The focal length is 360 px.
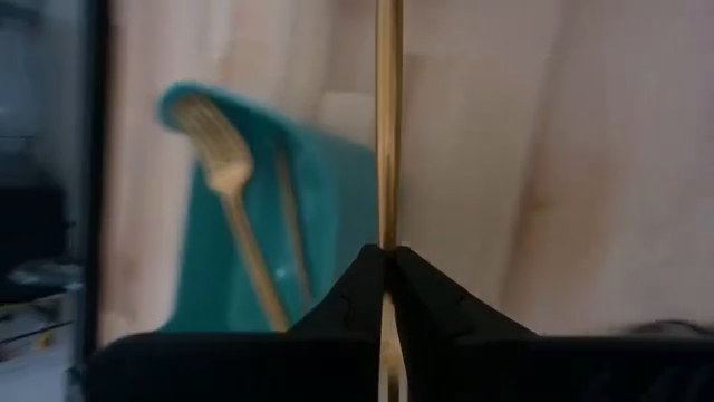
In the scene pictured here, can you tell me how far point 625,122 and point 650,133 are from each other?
0.012 meters

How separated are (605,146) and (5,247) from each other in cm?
228.5

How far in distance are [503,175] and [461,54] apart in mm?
72

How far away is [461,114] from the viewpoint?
0.672ft

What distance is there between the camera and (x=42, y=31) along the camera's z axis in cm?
189.9

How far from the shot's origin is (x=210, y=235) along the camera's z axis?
0.827ft

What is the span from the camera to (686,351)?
35mm

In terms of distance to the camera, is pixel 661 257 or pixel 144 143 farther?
pixel 144 143

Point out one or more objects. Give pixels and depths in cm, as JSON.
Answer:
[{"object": "handle", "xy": [387, 218], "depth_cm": 10.2}]

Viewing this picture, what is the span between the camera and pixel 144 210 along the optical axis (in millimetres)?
340

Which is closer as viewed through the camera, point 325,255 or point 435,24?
point 435,24

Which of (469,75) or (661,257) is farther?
(469,75)

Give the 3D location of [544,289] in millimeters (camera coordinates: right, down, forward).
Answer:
(99, 45, 192)

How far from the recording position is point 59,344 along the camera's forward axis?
2.038 m

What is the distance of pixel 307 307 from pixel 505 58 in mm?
200

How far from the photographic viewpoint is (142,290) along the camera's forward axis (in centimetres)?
35.2

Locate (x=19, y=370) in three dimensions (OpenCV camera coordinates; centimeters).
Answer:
(-147.2, 71.5, 155.2)

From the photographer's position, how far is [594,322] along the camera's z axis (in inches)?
7.19
